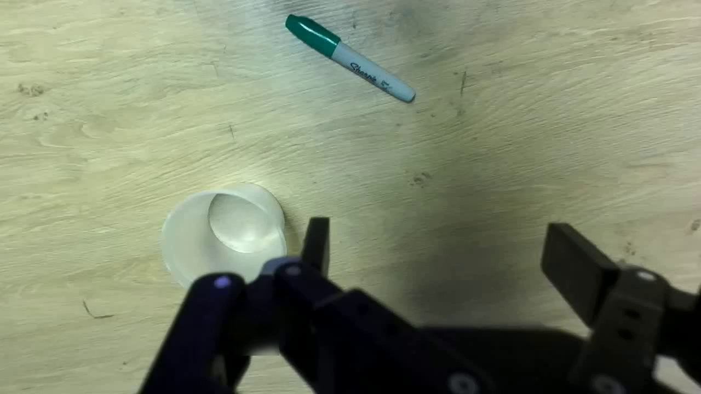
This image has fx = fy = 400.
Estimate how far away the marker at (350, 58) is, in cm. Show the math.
Real size ≈ 13.9 cm
Opposite edges: (287, 18), (413, 98)
Size in pixels = √((413 - 287)² + (98 - 18)²) = 149 px
Depth = focal length × real size / size in pixels = 400 × 13.9 / 149 = 37.3 cm
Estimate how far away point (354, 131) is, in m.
0.41
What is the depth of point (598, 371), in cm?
7.2
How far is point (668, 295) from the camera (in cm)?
11.0
